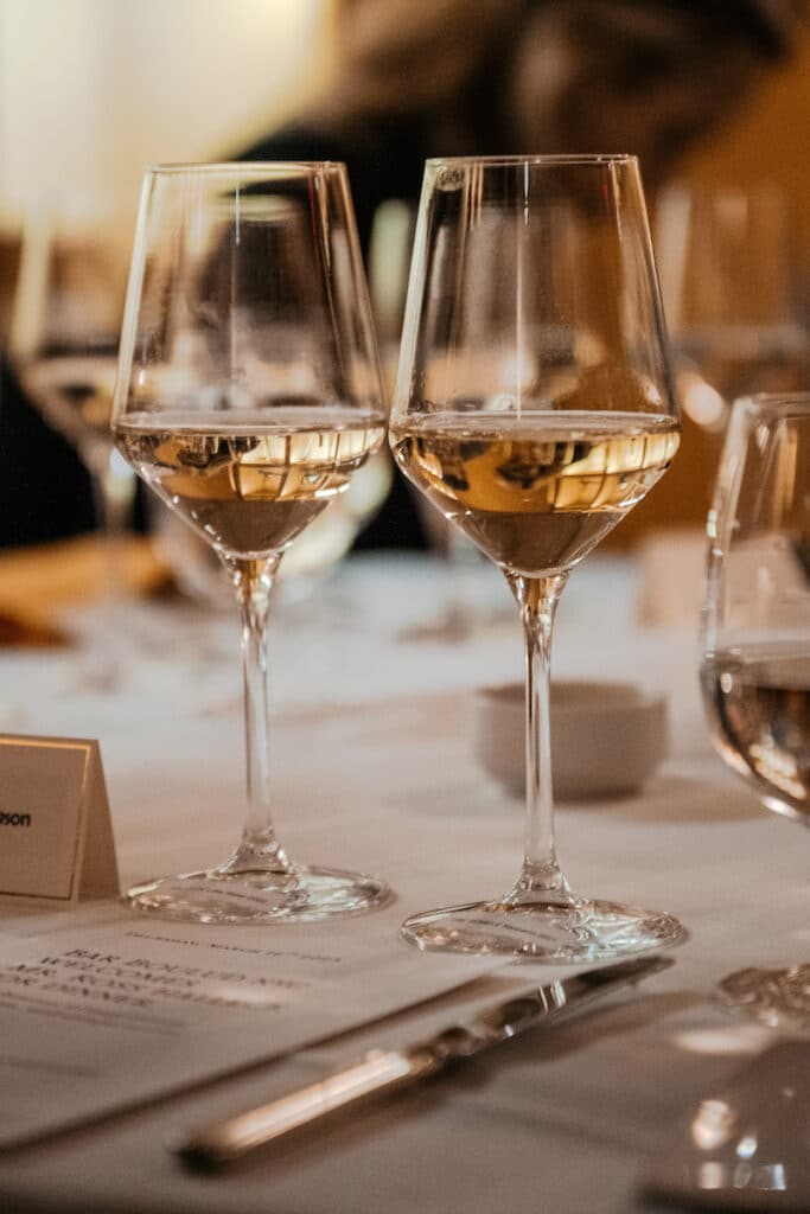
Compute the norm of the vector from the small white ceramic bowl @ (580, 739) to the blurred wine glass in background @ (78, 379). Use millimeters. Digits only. 481
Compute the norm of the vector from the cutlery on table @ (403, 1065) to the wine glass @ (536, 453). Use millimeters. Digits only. 220
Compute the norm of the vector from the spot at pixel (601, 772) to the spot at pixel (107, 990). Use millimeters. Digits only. 295
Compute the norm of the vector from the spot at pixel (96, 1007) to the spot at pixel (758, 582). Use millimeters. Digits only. 223
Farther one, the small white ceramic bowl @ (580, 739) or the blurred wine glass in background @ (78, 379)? blurred wine glass in background
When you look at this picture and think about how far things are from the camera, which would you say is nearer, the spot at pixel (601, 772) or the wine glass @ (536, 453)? wine glass @ (536, 453)
